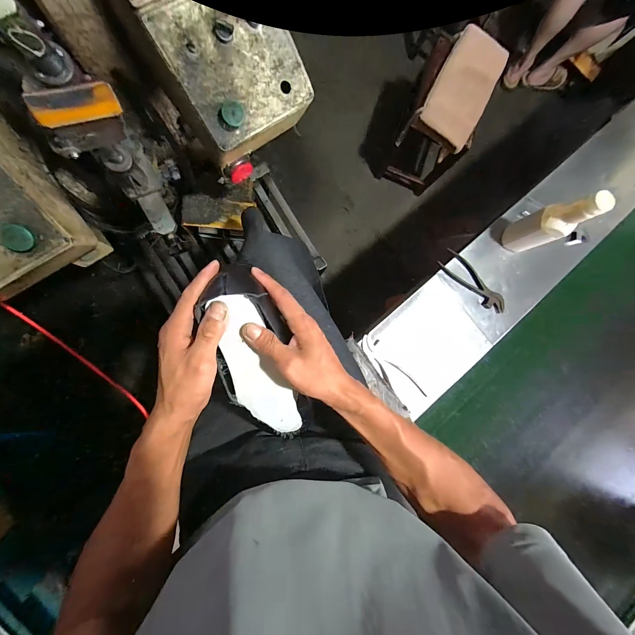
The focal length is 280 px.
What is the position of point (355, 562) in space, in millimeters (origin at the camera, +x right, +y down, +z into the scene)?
(35, 223, 258)

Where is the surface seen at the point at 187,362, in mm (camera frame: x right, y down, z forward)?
(-128, 44, 279)

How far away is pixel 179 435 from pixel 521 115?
2.523 meters

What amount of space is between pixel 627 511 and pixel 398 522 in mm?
997

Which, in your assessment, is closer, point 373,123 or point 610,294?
point 610,294

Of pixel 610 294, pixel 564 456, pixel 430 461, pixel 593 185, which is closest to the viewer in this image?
pixel 430 461

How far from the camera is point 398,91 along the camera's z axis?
134.0 centimetres

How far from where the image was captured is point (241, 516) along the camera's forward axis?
28.5cm

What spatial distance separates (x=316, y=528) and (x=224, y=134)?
2.111 feet

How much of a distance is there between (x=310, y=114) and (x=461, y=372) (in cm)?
132.8

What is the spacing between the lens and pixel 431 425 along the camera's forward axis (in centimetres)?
65.2

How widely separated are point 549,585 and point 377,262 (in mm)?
1260

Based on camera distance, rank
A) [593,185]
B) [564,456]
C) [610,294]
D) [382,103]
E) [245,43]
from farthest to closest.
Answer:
1. [382,103]
2. [610,294]
3. [564,456]
4. [593,185]
5. [245,43]

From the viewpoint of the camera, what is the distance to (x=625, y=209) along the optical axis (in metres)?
0.742

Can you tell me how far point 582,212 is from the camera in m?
0.522

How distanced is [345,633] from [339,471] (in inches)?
7.26

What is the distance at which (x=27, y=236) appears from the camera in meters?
0.466

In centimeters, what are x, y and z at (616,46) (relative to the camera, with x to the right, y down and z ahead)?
(147.4, -133.5, 139.6)

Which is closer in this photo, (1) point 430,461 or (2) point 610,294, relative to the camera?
(1) point 430,461

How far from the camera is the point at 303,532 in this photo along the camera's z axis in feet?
0.913

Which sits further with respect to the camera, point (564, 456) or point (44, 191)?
point (564, 456)

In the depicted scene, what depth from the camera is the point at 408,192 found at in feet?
4.821

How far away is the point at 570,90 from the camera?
162.7 centimetres
